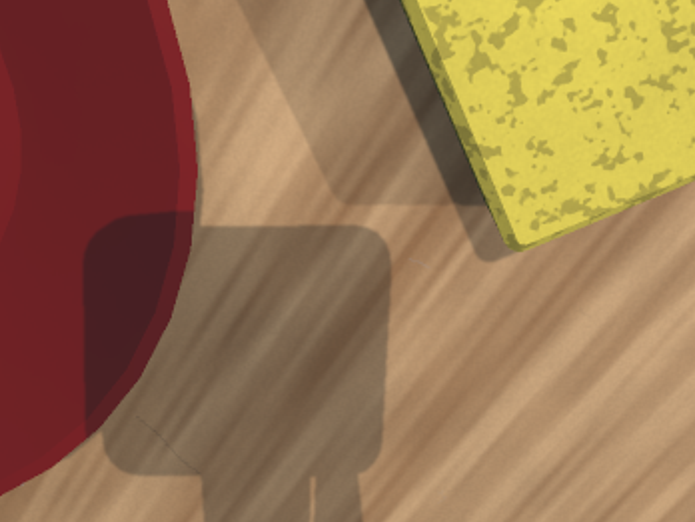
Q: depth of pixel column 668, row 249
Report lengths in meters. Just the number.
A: 0.180
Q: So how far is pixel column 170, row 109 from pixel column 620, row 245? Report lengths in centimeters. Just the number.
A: 9.2
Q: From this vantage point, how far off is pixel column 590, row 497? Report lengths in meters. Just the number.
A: 0.204
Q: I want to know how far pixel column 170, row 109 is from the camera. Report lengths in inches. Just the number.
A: 5.7
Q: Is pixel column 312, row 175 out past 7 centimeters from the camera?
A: yes
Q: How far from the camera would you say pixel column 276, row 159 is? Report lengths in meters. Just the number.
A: 0.171
